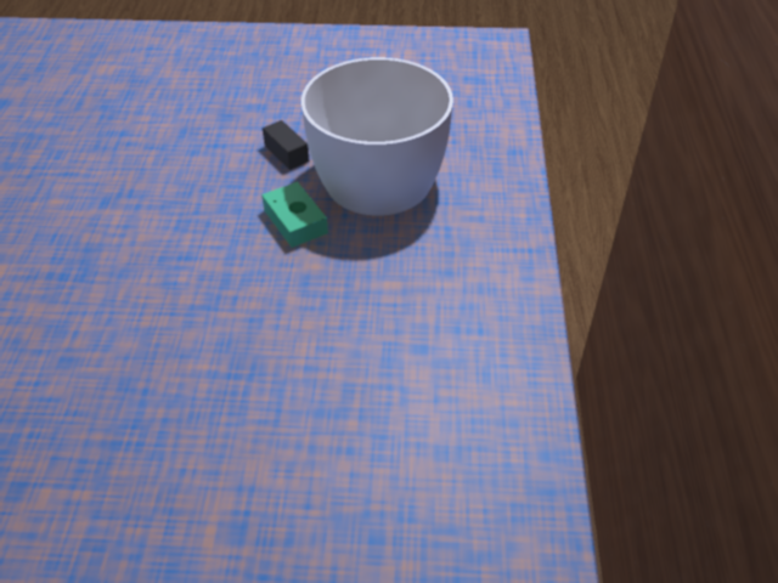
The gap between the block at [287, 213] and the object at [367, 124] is 23 millimeters.
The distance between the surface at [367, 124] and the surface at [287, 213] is 179 millimeters.
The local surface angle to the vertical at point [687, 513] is 0 deg.
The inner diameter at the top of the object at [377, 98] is 161 millimeters.
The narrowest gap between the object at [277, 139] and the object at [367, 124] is 19 millimeters.
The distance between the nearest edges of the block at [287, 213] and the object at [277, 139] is 52 millimeters.
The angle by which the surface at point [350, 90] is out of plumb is 4 deg.
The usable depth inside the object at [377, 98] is 113 millimeters.
